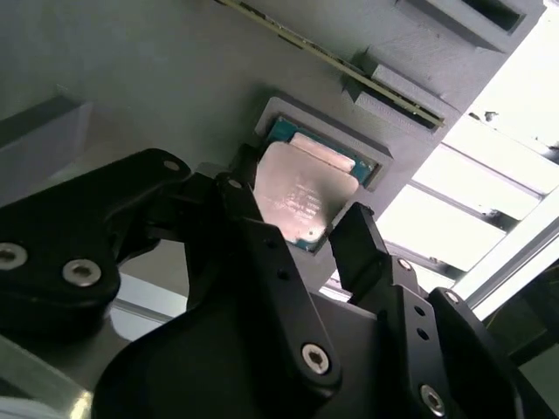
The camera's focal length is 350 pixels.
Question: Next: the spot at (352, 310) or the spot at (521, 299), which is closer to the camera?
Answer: the spot at (352, 310)

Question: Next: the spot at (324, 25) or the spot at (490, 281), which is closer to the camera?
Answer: the spot at (324, 25)

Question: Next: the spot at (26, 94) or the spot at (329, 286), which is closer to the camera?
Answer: the spot at (26, 94)

